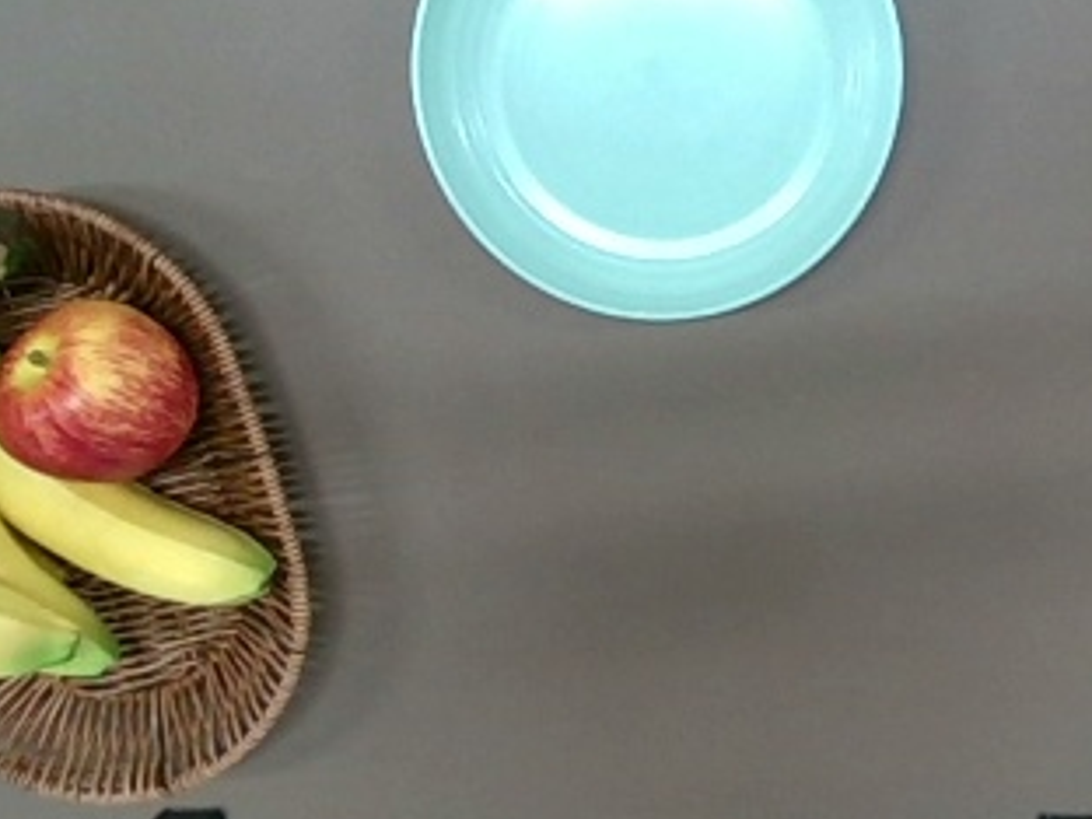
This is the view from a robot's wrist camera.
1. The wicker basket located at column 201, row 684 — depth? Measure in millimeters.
620 mm
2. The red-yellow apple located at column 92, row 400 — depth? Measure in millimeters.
534 mm
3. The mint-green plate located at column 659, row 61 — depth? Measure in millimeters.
563 mm
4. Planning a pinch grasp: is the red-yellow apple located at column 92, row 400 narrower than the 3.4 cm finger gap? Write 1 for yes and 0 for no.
0
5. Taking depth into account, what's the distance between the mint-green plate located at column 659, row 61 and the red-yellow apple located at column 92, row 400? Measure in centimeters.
26.4 cm
